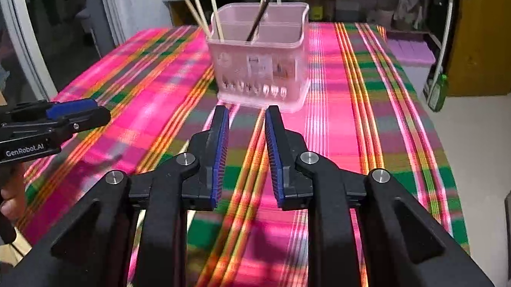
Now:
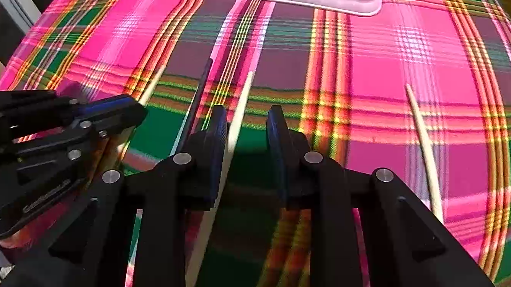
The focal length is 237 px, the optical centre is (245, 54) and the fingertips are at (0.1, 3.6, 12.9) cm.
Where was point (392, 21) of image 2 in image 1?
[306, 113]
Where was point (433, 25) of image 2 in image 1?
[336, 113]
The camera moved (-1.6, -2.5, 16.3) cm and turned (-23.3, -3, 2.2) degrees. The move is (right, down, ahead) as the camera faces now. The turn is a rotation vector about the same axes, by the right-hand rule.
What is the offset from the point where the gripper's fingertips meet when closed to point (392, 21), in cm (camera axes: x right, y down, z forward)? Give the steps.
Match in image 1: (306, 113)
Lens distortion: too large to triangulate
Estimated depth ~ 17.1 cm
Right of the camera ~ 12.6 cm
Down from the camera ~ -2.8 cm
Offset = (right, down, depth) - fingertips = (12.6, -2.8, 17.1) - (0.1, 3.6, 12.9) = (12.5, -6.4, 4.2) cm
Would closing now pinch that exact spot? no
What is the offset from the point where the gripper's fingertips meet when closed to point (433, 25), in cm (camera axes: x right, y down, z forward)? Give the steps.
Match in image 1: (336, 113)
Lens distortion: too large to triangulate
Estimated depth ~ 15.9 cm
Right of the camera ~ 16.7 cm
Down from the camera ~ -2.6 cm
Offset = (right, down, depth) - fingertips = (16.7, -2.6, 15.9) - (0.1, 3.6, 12.9) = (16.6, -6.2, 3.0) cm
Would closing now pinch that exact spot? no
